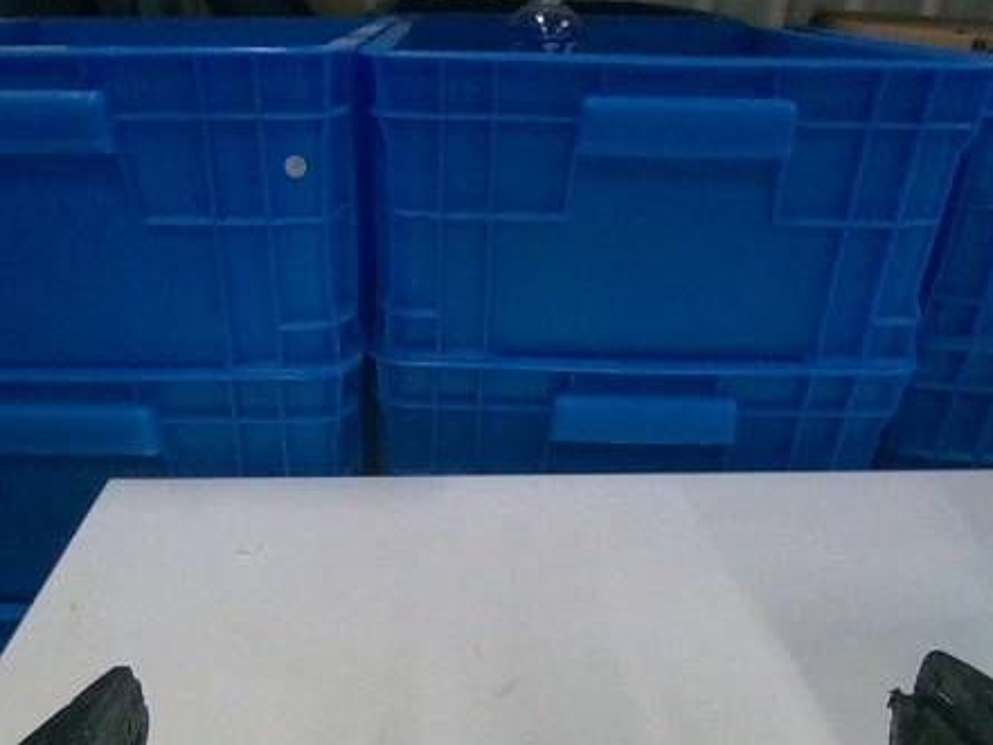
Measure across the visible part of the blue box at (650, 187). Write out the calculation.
True size ~ 30.0 cm
Opposite edges: (377, 187), (949, 187)
Size in pixels = 949 - 377 = 572 px
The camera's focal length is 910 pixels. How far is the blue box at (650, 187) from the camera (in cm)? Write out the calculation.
Depth = focal length * true size / size in pixels = 910 * 30.0 / 572 = 47.7 cm
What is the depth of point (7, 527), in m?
0.53
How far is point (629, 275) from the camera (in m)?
0.49
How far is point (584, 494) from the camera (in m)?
0.50
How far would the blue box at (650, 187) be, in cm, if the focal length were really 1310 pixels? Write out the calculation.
Depth = focal length * true size / size in pixels = 1310 * 30.0 / 572 = 68.7 cm
